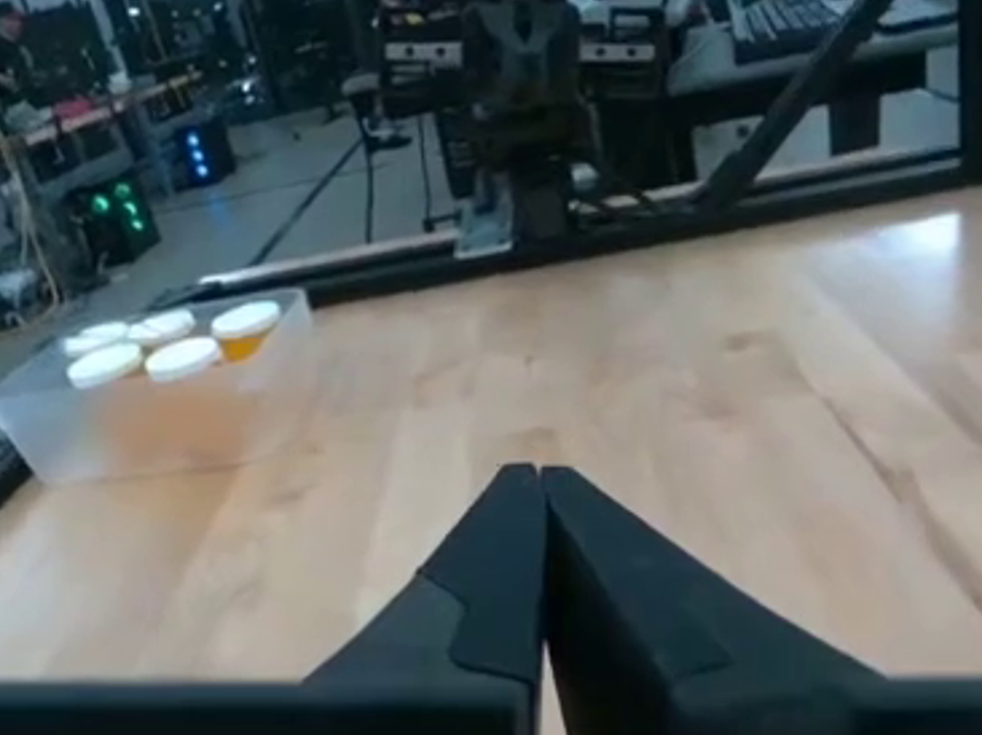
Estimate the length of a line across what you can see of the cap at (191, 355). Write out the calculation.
Actual size ~ 4.3 cm
Endpoints: (147, 370), (219, 347)
Size in the image = sqrt((219 - 147)**2 + (370 - 347)**2) = 76 px
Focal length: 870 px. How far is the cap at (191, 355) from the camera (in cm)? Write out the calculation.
Depth = focal length * actual size / size in the image = 870 * 4.3 / 76 = 49.2 cm
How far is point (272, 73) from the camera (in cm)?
475.5
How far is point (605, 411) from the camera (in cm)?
48.7
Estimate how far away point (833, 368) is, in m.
0.48
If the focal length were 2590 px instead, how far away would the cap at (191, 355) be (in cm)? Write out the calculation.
Depth = focal length * actual size / size in the image = 2590 * 4.3 / 76 = 146.5 cm
